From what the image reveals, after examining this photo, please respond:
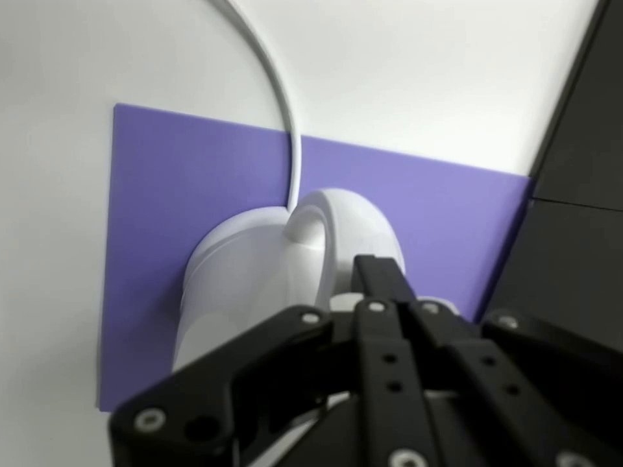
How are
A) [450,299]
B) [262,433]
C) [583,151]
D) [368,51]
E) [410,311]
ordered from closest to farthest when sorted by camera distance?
1. [262,433]
2. [410,311]
3. [368,51]
4. [583,151]
5. [450,299]

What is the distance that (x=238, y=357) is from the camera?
0.103m

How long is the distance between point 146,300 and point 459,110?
0.262 m

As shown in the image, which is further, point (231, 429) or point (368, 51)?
point (368, 51)

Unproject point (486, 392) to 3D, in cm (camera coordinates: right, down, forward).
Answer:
(3.2, 3.0, 8.9)

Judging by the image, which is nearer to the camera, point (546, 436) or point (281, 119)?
point (546, 436)

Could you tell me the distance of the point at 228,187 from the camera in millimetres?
324

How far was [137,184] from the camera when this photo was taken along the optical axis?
31.7 centimetres

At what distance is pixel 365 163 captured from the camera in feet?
1.081

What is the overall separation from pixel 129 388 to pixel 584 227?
381mm

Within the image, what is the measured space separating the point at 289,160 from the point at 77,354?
0.747ft

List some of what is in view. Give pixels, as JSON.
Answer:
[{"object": "kettle handle", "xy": [356, 220]}, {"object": "white power cord", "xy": [296, 165]}]

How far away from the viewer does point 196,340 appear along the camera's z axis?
24.8cm

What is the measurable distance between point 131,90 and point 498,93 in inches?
9.39

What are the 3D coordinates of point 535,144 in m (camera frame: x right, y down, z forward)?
(0.157, -0.062, 0.343)

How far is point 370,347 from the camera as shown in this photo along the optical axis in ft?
0.336

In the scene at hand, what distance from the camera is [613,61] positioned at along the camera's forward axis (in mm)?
321

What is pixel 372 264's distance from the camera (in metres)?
0.159
